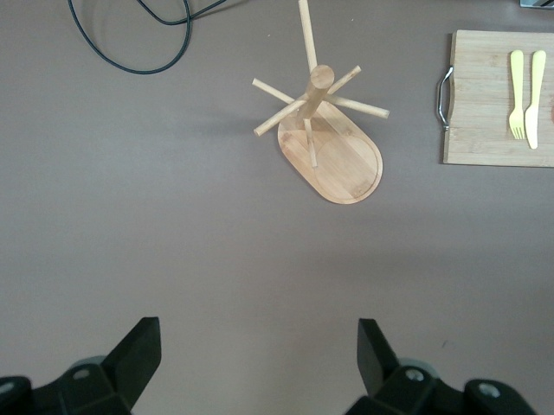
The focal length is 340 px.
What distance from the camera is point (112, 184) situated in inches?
24.88

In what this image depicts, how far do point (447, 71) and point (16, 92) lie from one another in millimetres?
798

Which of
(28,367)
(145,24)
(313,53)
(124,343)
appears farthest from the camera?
(28,367)

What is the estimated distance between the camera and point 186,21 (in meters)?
0.607

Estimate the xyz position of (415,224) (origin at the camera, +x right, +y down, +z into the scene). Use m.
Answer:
(0.261, 0.025, 0.646)

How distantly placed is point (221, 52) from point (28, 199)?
0.459 meters

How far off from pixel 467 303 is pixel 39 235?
84.5 cm

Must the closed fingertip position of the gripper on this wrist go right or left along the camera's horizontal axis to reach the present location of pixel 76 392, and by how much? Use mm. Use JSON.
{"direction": "left", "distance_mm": 48}

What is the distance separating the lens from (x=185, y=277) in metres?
0.650

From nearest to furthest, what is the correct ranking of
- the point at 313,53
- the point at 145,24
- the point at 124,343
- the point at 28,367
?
the point at 124,343
the point at 313,53
the point at 145,24
the point at 28,367

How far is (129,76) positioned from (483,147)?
0.668 meters

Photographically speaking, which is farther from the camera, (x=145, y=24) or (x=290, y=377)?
(x=290, y=377)

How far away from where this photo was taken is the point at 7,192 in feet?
2.067

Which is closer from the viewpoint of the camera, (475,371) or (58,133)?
(58,133)

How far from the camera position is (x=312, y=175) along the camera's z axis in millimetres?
625

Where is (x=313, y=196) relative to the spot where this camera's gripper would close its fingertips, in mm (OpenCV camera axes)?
(75, -90, 474)

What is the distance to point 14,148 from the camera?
62.3cm

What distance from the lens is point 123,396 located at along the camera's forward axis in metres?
0.121

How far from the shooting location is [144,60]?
61.3 centimetres

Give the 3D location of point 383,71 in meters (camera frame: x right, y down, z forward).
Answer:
(0.193, -0.260, 0.618)

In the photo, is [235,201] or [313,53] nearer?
[313,53]

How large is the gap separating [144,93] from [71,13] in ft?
0.625

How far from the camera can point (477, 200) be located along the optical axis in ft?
2.107

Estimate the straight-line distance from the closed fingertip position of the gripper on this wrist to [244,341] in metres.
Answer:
0.540

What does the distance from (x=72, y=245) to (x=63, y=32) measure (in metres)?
0.395

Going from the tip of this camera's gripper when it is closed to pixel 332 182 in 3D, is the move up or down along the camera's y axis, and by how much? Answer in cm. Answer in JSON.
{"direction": "up", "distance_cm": 11.5}

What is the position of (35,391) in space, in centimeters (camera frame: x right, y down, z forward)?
(-7.6, 5.6, 10.3)
